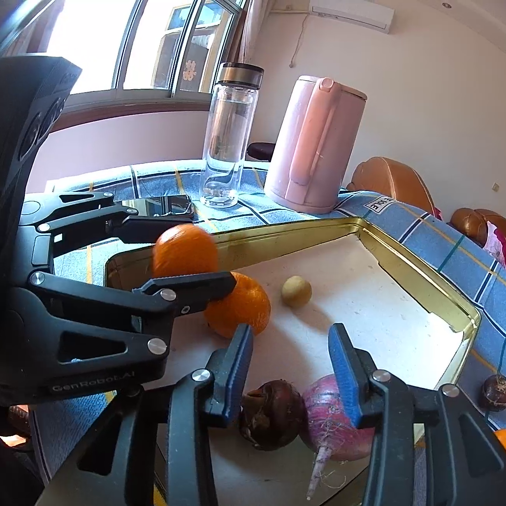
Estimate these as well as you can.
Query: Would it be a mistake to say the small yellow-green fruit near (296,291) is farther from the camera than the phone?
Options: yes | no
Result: yes
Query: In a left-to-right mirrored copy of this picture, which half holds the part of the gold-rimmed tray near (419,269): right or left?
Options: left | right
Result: left
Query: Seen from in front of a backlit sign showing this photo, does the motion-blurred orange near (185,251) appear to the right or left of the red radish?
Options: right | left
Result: left
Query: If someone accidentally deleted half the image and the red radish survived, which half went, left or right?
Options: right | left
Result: left
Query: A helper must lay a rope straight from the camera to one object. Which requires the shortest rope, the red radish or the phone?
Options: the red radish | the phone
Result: the red radish
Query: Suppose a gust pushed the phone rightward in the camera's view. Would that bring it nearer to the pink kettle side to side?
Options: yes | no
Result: yes
